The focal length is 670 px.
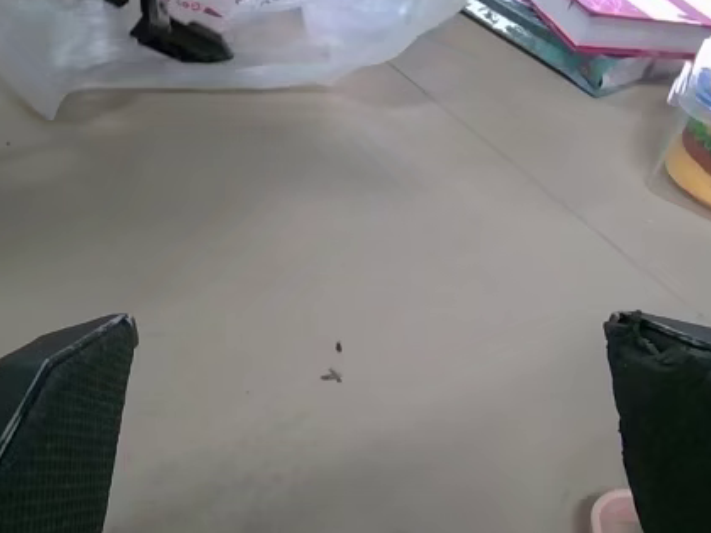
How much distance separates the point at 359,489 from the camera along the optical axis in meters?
0.221

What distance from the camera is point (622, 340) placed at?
9.7 centimetres

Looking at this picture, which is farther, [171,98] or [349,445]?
[171,98]

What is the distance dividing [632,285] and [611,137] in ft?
0.562

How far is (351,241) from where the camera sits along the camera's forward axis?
0.322 meters

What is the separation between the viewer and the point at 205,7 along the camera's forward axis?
0.395 metres

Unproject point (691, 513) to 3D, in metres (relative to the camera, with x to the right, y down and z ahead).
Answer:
(0.038, 0.028, 0.078)

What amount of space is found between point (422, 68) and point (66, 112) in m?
0.270

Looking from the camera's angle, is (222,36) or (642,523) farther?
(222,36)

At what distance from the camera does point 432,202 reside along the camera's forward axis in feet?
1.219

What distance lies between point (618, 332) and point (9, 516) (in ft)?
0.265

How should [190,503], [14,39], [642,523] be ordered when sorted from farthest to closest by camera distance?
[14,39], [190,503], [642,523]

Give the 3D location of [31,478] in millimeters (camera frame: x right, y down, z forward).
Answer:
(-32, 21, 64)

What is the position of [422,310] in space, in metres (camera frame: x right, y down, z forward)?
(0.029, 0.019, 0.295)

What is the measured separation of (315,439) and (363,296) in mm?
78

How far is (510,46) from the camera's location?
0.588m

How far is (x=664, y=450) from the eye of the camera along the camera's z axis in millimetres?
84

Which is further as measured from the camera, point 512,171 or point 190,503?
point 512,171

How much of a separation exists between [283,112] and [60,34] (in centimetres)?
12.9

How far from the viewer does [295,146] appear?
1.237 ft

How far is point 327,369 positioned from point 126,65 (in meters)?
0.213

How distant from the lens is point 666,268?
38.1 centimetres

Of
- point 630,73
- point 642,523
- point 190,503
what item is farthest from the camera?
point 630,73
